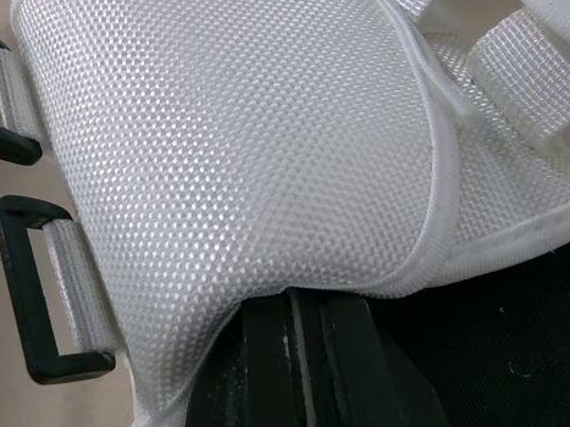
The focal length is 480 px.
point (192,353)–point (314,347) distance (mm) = 21
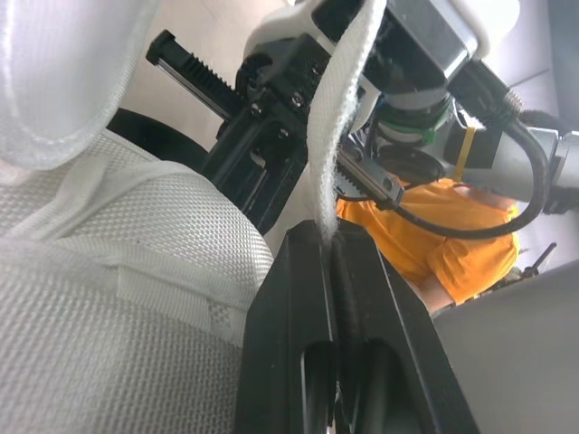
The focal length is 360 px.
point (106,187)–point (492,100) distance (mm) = 114
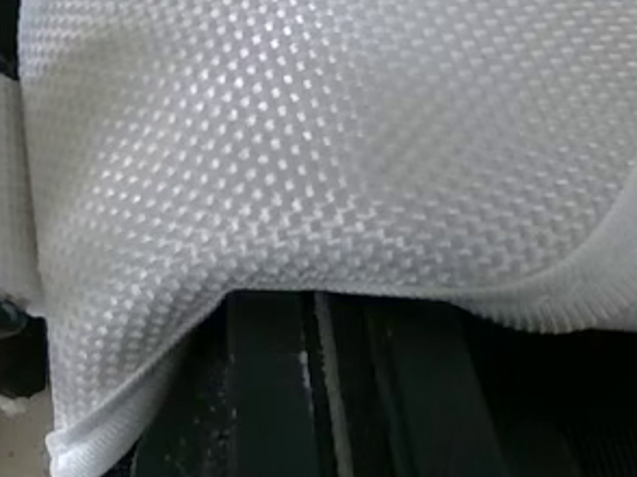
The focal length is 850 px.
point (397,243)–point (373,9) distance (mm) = 21
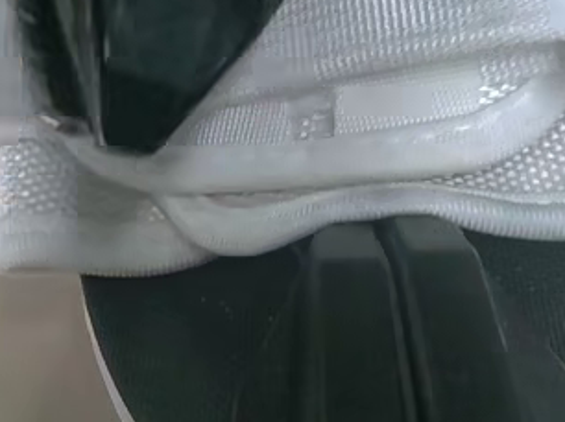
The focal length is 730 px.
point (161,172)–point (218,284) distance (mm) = 17
